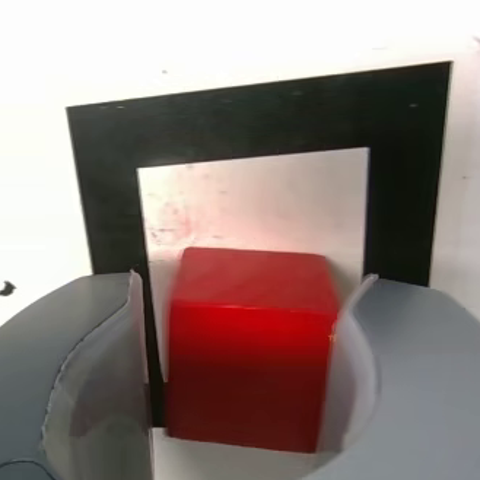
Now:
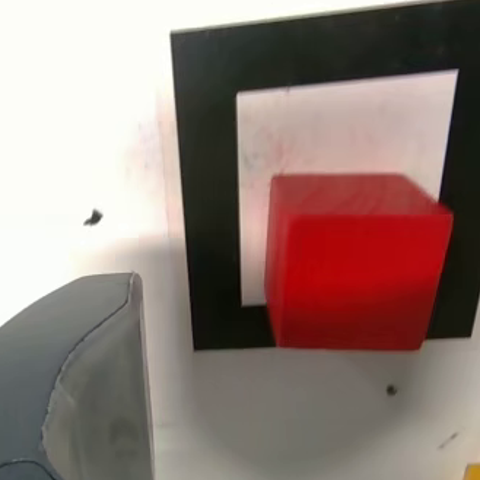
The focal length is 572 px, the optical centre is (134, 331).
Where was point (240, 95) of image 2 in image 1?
[141, 170]
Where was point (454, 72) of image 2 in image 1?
[364, 150]
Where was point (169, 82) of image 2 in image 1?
[70, 157]
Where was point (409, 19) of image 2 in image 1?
[310, 94]
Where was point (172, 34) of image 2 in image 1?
[69, 110]
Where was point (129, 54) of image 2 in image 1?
[27, 130]
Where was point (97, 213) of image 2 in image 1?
[9, 285]
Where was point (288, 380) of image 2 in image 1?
[219, 459]
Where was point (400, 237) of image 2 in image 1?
[282, 330]
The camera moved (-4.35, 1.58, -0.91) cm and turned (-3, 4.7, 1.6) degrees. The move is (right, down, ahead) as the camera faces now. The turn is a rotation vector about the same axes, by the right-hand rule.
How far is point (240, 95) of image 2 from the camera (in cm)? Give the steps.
Same point in image 1: (141, 170)
Lens distortion: small
Without the rotation = (141, 170) rotated by (3, -4.7, -1.6) degrees = (89, 137)
Shift in x = 89 - 240 = -151 px
Pixels from centre = 89 - 134 = -45 px
Depth = (focal length · move right - pixels from centre · move ahead) / shift = (572 · (-4.35) - (-45) · (-0.91)) / (-151) = (-2488.2 - 40.95) / (-151) = -2529.15 / (-151) = 16.7 cm
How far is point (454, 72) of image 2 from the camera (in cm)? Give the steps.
Same point in image 1: (364, 150)
Lens distortion: small
Without the rotation = (364, 150) rotated by (3, -4.7, -1.6) degrees = (309, 117)
Shift in x = 309 - 454 = -145 px
Pixels from centre = 309 - 134 = 175 px
Depth = (focal length · move right - pixels from centre · move ahead) / shift = (572 · (-4.35) - 175 · (-0.91)) / (-145) = (-2488.2 - (-159.25)) / (-145) = -2328.95 / (-145) = 16.1 cm
